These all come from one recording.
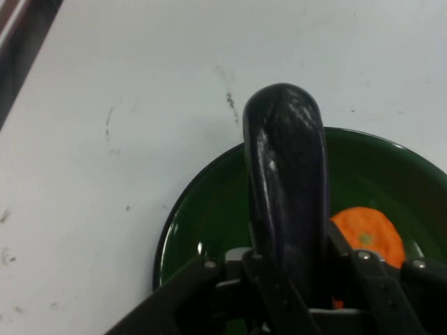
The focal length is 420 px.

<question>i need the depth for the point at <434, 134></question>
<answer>approx. 13.7in</answer>
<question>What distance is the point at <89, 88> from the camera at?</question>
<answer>approx. 16.1in</answer>
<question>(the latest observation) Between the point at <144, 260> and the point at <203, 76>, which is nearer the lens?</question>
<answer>the point at <144, 260></answer>
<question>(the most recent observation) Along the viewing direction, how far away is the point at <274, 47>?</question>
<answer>approx. 16.2in</answer>
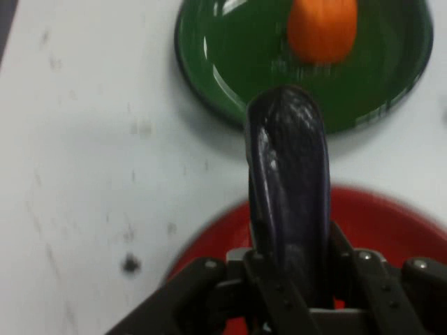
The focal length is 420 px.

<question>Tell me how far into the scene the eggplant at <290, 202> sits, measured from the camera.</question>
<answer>approx. 6.2in</answer>
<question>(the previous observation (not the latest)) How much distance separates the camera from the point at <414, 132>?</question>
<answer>approx. 13.7in</answer>
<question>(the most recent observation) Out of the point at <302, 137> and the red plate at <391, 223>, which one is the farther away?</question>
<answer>the red plate at <391, 223></answer>
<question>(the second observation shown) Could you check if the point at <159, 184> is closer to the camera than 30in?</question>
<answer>yes</answer>
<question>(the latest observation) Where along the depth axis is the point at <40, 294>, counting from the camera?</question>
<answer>approx. 13.1in</answer>
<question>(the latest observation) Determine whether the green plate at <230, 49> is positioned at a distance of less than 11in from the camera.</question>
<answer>no</answer>
